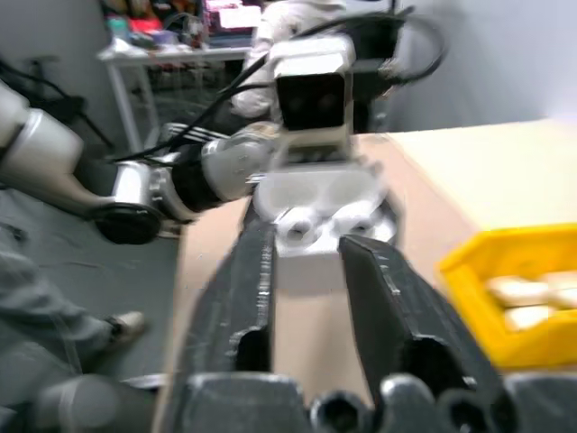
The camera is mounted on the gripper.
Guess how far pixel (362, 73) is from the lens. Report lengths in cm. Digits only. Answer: 20
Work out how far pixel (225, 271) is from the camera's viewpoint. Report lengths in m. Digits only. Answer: 0.07
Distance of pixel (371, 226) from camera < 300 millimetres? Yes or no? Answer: yes
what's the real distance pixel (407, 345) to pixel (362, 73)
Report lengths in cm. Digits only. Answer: 18
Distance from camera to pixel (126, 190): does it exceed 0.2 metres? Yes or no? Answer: yes
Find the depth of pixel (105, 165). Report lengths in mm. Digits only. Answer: 334
